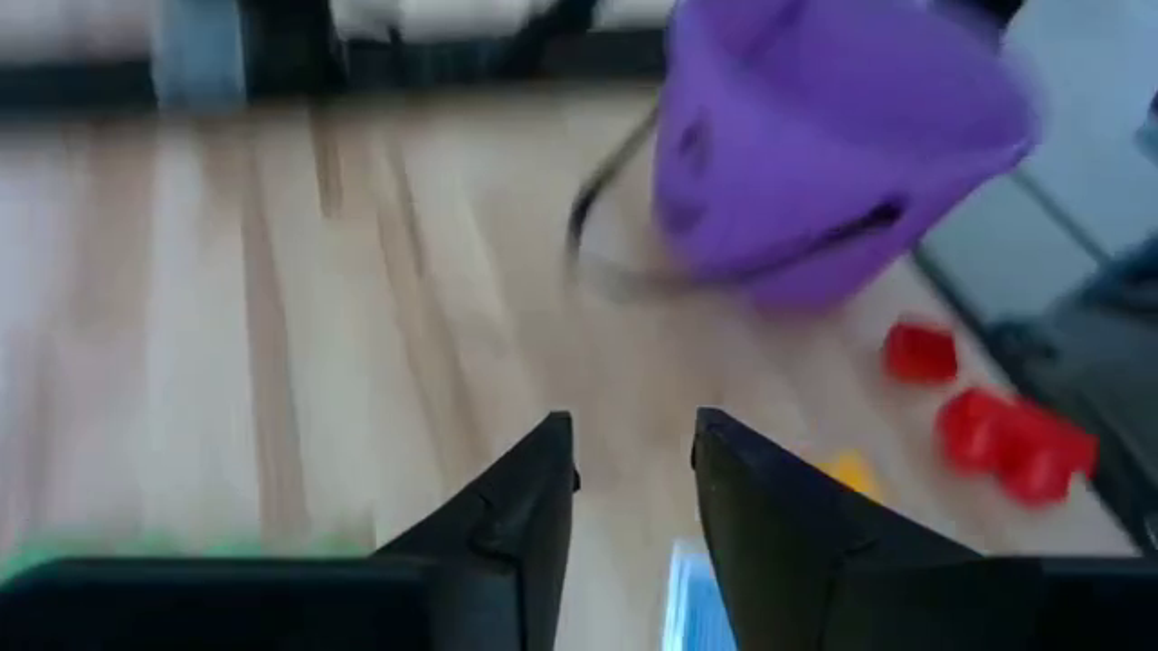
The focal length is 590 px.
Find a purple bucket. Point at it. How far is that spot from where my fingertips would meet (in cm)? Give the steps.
Where the fingertips would meet: pixel (638, 433), depth ≈ 11.0 cm
Purple bucket: pixel (769, 201), depth ≈ 28.1 cm
Forward = object depth − fingertip depth = 28.1 − 11.0 = 17.1 cm
Right of the fingertips ≈ 7.9 cm
Down from the fingertips ≈ -8.1 cm
Distance = √(forward² + right² + down²) = √(17.1² + 7.9² + (-8.1)²) = 20.5 cm
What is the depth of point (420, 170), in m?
0.395
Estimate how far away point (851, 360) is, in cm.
35.6
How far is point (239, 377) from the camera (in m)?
0.294
